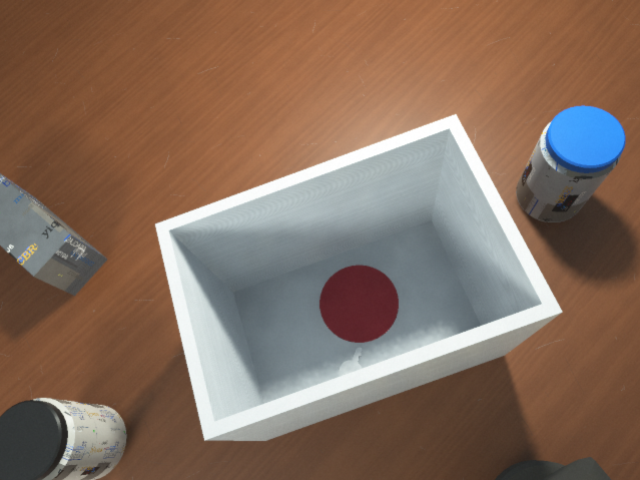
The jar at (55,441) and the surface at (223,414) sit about 192 mm from each other.
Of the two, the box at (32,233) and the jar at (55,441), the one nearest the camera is the jar.
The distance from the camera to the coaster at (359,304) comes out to 651 mm.
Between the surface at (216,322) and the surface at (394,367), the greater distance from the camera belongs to the surface at (216,322).
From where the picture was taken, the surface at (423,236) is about 677 mm away.
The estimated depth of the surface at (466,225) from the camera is 542 mm.
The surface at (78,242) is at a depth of 657 mm.
